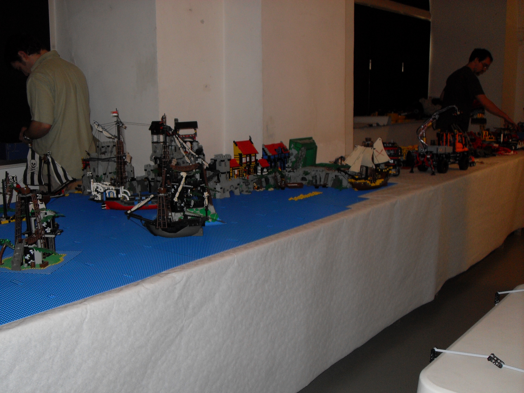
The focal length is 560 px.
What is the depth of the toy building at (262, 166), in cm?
309.1
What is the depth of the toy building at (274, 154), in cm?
326.5
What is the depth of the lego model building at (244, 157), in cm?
307.0
